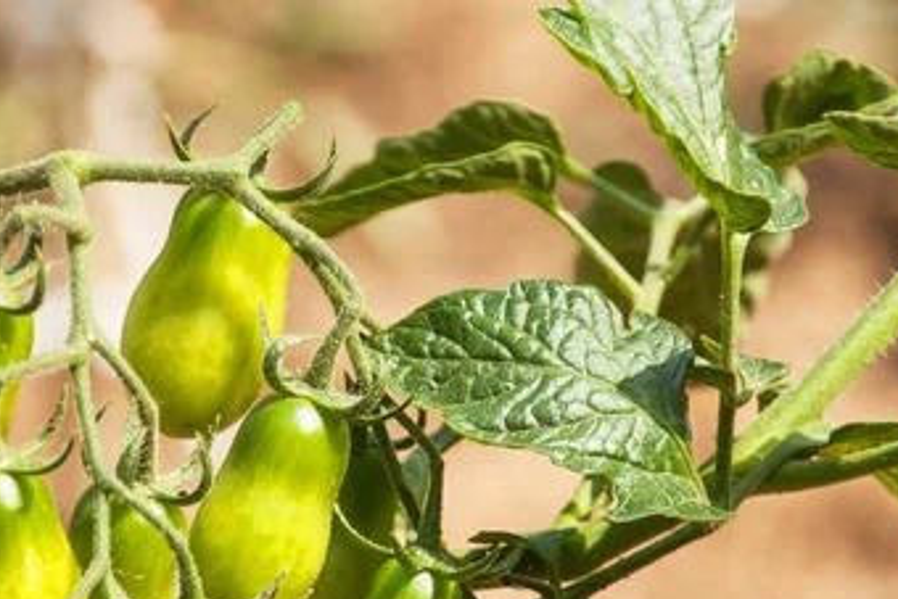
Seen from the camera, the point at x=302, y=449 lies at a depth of 552 millimetres.
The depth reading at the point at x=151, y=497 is 544 millimetres.
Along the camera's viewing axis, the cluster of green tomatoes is 554 millimetres out.
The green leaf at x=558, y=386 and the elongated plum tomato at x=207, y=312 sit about 64 millimetres from each other.
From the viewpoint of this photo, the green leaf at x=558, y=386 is 580 millimetres away.
